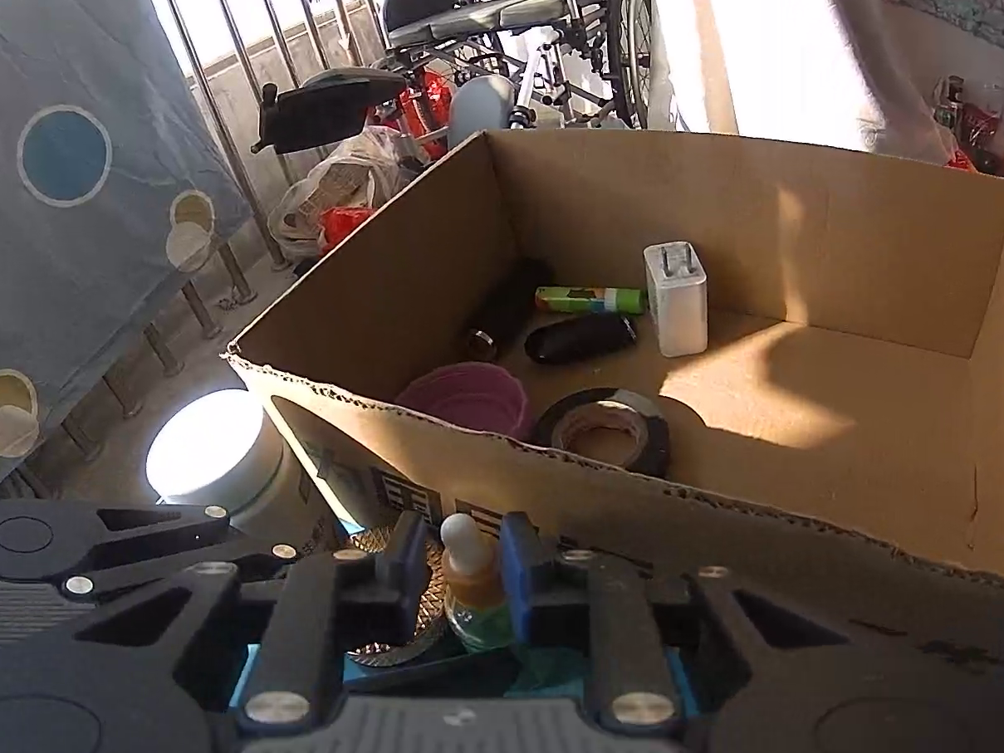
- Hit the white charger sideways toward the nearest side edge of the frame. Which way is that, left or right?
A: left
B: right
- B
- Which half of the photo could you skip when looking for the white charger, left or right?
A: left
B: right
- A
- To centre the cardboard box at (890, 445) in view, should the wrist camera pan left or right?
A: right
B: left
- A
